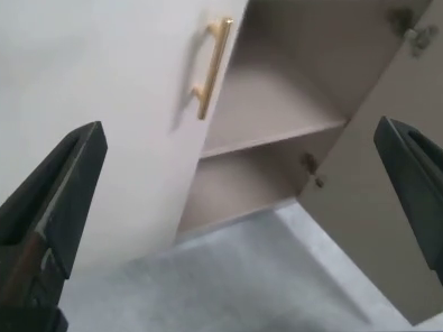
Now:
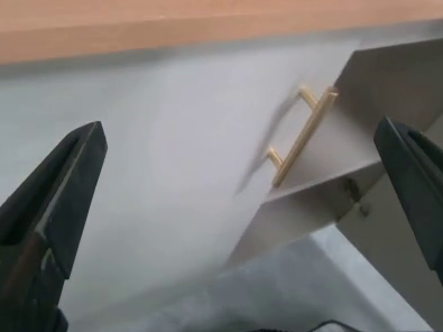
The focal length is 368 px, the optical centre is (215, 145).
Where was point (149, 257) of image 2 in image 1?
[98, 192]
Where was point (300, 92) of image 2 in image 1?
[208, 27]
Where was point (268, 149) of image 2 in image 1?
[192, 85]
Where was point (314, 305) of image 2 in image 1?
[275, 276]
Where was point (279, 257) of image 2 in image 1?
[244, 231]
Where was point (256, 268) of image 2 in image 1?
[221, 240]
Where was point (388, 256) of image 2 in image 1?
[341, 225]
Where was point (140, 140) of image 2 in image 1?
[63, 48]
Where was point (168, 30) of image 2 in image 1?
out of view
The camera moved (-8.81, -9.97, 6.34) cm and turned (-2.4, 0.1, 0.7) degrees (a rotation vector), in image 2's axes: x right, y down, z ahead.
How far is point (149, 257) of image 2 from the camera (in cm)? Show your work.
In image 1: (98, 192)
Lens distortion: small
Corrected for the turn = (98, 192) rotated by (2.4, -0.1, -0.7) degrees = (98, 178)
Shift in y = 178 − 257 = -79 px
Pixels from centre = 178 − 145 = 33 px
Depth = (focal length × move down − pixels from centre × move ahead) ÷ shift = (368 × (-9.97) − 33 × 6.34) ÷ (-79) = (-3668.96 − 209.22) ÷ (-79) = -3878.18 ÷ (-79) = 49.1 cm
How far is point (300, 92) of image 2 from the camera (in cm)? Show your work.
In image 1: (208, 27)
Lens distortion: small
Corrected for the turn = (208, 27) rotated by (2.4, -0.1, -0.7) degrees = (206, 10)
Shift in x = 206 − 300 = -94 px
Pixels from centre = 206 − 215 = -9 px
Depth = (focal length × move right − pixels from centre × move ahead) ÷ shift = (368 × (-8.81) − (-9) × 6.34) ÷ (-94) = (-3242.08 − (-57.06)) ÷ (-94) = -3185.02 ÷ (-94) = 33.9 cm
